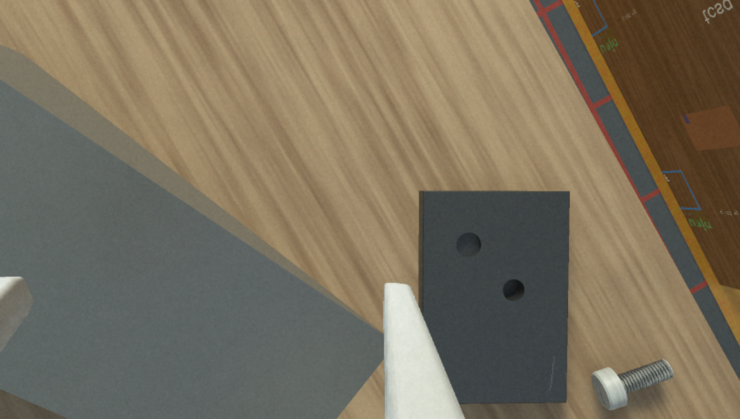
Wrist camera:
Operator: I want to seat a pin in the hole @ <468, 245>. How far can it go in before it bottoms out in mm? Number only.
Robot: 4
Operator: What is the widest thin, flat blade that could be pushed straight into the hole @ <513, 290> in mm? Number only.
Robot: 8
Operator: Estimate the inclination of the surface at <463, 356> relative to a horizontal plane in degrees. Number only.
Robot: 0
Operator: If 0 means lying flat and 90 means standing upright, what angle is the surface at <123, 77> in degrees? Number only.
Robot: 0
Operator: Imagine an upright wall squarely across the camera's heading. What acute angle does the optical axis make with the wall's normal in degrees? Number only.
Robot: 87
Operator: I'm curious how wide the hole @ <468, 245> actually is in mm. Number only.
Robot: 10
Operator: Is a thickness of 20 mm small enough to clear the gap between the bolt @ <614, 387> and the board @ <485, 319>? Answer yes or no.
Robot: No.
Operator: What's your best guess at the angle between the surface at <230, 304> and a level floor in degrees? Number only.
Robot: 21
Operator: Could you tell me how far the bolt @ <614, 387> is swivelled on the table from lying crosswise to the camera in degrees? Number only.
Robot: 18
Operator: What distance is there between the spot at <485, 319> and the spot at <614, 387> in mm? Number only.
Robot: 56
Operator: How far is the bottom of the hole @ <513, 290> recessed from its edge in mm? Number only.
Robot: 8
